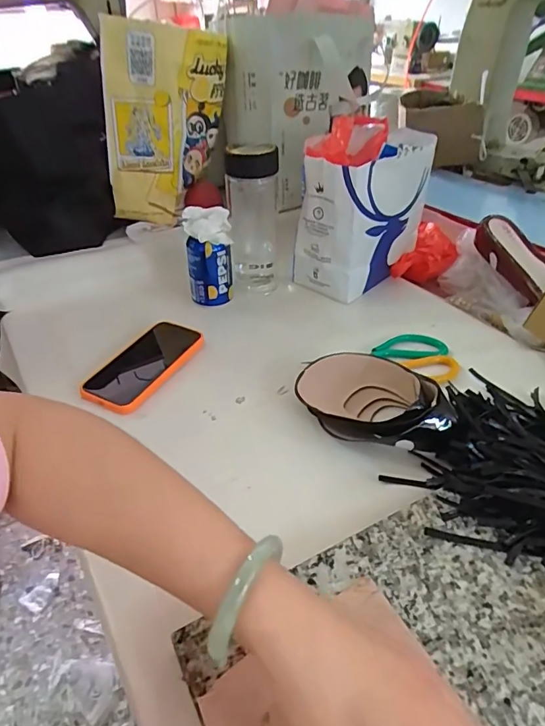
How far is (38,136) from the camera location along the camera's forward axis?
25.15 inches

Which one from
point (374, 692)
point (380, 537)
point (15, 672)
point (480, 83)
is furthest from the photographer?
point (480, 83)

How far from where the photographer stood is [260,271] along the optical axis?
810mm

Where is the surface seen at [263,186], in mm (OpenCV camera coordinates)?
(-13, -257, 683)

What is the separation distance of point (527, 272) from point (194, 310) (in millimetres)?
529

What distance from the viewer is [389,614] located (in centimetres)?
34.7

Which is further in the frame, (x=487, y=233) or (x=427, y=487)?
(x=487, y=233)

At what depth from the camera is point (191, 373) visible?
60.3 centimetres

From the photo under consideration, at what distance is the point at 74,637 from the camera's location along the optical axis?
1029mm

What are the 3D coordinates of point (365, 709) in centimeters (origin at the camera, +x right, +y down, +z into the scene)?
(4.3, 15.9, 21.4)

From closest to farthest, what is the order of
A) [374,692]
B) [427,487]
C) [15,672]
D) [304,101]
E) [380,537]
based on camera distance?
[374,692] < [380,537] < [427,487] < [304,101] < [15,672]

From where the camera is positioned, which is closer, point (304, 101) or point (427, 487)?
point (427, 487)

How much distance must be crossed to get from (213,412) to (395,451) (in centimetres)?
21.0

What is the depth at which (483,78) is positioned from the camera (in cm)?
108.2

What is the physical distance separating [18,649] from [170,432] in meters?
0.847

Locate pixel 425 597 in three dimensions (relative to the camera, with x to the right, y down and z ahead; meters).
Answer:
(0.117, 0.179, 0.358)

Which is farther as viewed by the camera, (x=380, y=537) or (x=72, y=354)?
(x=72, y=354)

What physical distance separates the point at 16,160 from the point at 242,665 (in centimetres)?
74.9

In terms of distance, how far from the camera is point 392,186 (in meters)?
0.688

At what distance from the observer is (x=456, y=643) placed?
333 millimetres

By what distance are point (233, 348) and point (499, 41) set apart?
967 millimetres

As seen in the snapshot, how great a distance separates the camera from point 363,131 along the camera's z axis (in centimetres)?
78.6

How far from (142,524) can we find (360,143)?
731 mm
